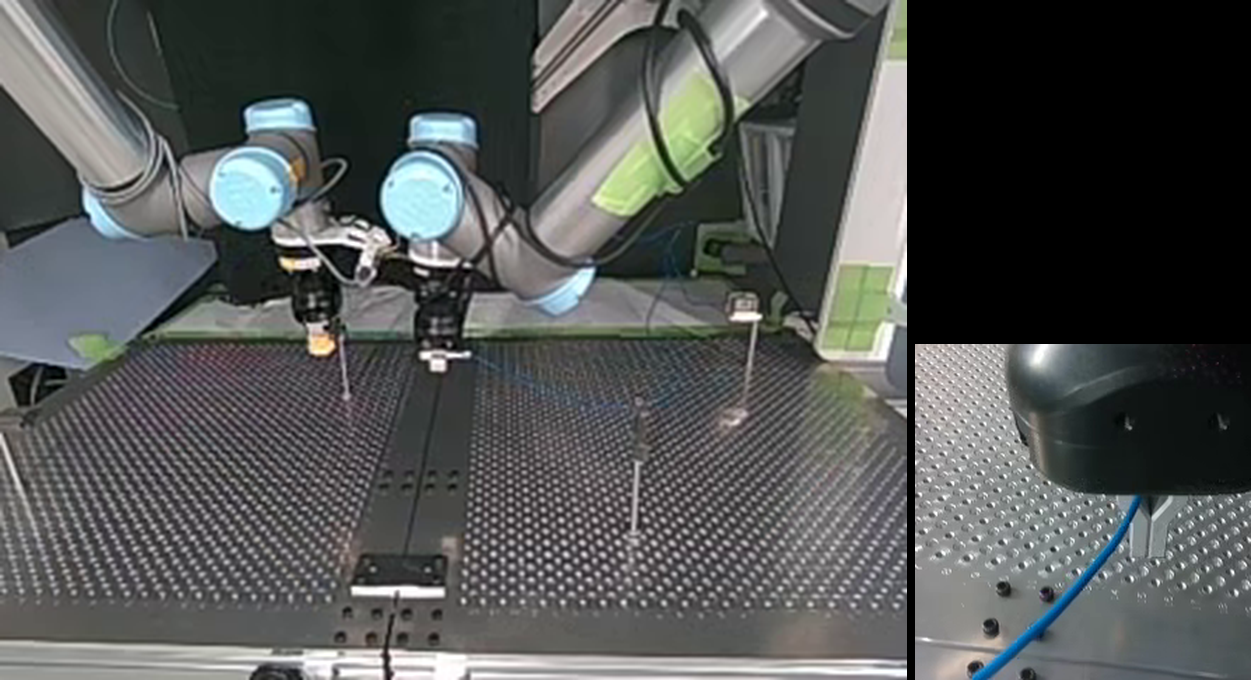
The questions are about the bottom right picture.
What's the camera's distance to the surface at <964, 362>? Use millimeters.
559 millimeters.

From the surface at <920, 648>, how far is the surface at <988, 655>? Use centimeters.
4.1 centimeters.

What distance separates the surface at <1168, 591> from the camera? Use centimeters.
30.9 centimeters.

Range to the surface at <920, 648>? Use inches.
10.4 inches.

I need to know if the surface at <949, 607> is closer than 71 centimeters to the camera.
Yes.

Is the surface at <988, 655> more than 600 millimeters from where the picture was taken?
No.

